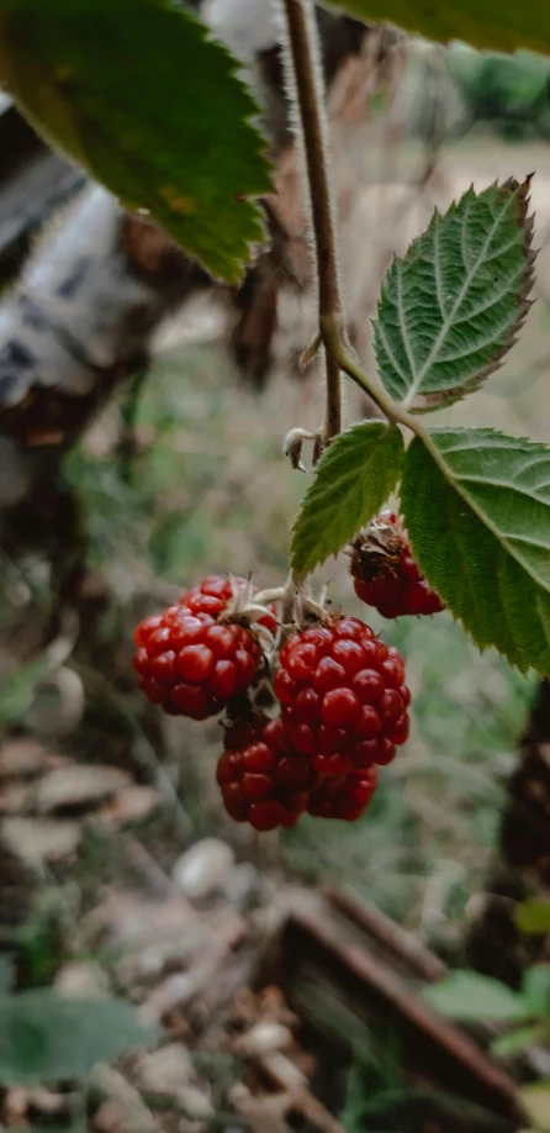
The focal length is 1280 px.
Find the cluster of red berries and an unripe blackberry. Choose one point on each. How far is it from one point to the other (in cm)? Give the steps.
Cluster of red berries: pixel (307, 690), depth ≈ 16.2 cm
Unripe blackberry: pixel (342, 697), depth ≈ 16.0 cm
Offset across the image ≈ 0.4 cm
Depth offset = 16.2 − 16.0 = 0.2 cm
Distance = √(offset across the image² + depth offset²) = √(0.4² + 0.2²) = 0.4 cm
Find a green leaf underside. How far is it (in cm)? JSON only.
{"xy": [455, 298], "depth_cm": 16.1}
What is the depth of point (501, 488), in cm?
15.4
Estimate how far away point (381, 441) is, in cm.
15.5
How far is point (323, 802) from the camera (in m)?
0.183
